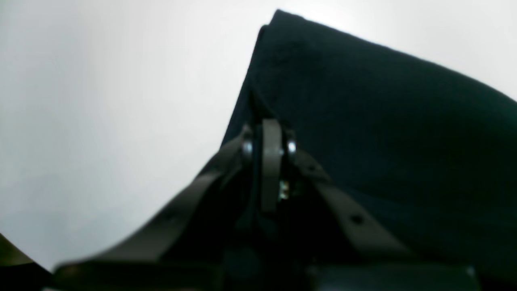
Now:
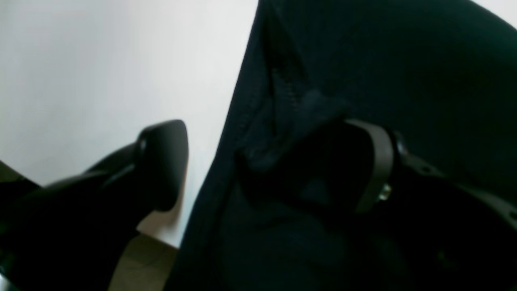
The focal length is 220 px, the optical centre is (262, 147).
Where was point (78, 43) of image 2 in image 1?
[50, 106]
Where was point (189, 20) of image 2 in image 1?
[159, 88]
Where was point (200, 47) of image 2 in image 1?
[168, 116]
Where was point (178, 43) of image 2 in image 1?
[147, 111]
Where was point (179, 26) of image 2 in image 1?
[148, 94]
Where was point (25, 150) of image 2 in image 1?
out of view
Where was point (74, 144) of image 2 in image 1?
[40, 207]
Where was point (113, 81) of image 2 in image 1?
[82, 145]
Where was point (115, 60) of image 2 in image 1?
[85, 124]
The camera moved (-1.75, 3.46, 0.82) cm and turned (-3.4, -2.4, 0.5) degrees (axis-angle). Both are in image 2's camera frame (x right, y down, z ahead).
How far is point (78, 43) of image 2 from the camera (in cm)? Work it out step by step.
In image 1: (50, 106)
Lens distortion: small
Corrected for the turn = (50, 106) rotated by (3.4, 2.4, -0.5) degrees = (64, 96)
Parallax in y = 96 - 43 = 53 px
Pixels from centre = 96 - 147 = -51 px
Depth = (focal length * move down - pixels from centre * move ahead) / parallax = (220 * 3.46 - (-51) * 0.82) / 53 = (761.2 - (-41.82)) / 53 = 803.02 / 53 = 15.2 cm
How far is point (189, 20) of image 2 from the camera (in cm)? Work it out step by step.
In image 1: (159, 88)
Lens distortion: small
Corrected for the turn = (159, 88) rotated by (3.4, 2.4, -0.5) degrees = (168, 76)
Parallax in y = 76 - 20 = 56 px
Pixels from centre = 76 - 147 = -71 px
Depth = (focal length * move down - pixels from centre * move ahead) / parallax = (220 * 3.46 - (-71) * 0.82) / 56 = (761.2 - (-58.22)) / 56 = 819.42 / 56 = 14.6 cm
